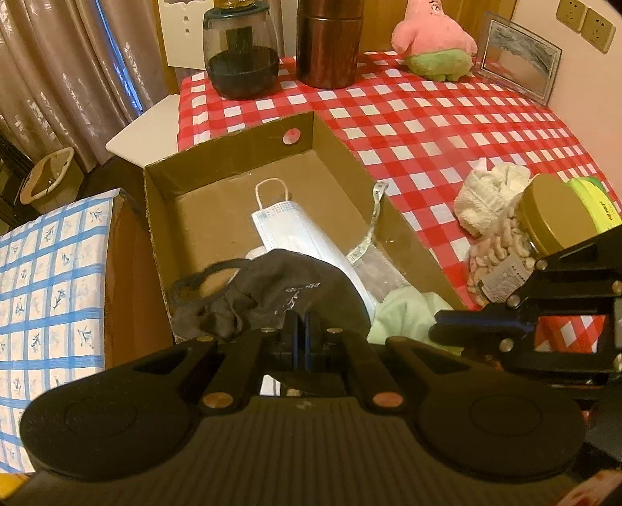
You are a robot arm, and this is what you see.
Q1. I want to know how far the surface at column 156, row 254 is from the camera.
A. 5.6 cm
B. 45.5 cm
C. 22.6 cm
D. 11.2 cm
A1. C.

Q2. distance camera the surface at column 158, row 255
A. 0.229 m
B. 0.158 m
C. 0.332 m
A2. A.

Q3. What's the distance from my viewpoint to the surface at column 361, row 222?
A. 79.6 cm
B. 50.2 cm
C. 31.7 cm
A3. C.

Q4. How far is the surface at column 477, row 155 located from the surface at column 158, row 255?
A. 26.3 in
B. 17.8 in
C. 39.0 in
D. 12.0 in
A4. B.

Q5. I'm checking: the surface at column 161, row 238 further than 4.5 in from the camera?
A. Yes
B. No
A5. A.

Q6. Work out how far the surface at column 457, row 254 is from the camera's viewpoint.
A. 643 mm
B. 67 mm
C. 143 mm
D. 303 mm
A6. D.

